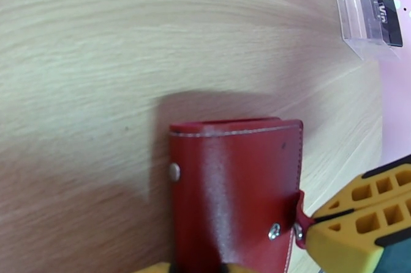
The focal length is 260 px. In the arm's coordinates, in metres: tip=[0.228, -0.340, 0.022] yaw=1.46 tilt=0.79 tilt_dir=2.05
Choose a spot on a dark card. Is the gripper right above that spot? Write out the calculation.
Dark card: pixel (384, 13)
Going straight down, the gripper lands at: (199, 272)
Gap right in the picture ≈ 0.264 m
Gap up in the picture ≈ 0.205 m
Picture right, in the arm's axes = (cos(yaw), sin(yaw)) = (cos(1.46), sin(1.46)) = (0.111, 0.994)
Picture up, in the arm's axes = (-sin(yaw), cos(yaw)) = (-0.994, 0.111)
Move = gap right × picture right + gap up × picture up = 0.264 × (0.111, 0.994) + 0.205 × (-0.994, 0.111) = (-0.174, 0.285) m
New position = tip + move = (0.228, -0.340) + (-0.174, 0.285) = (0.054, -0.055) m
Distance to move = √((-0.174)² + 0.285²) = 0.334 m
Lined up (within 0.02 m)? 0.334 ≥ 0.02, so no
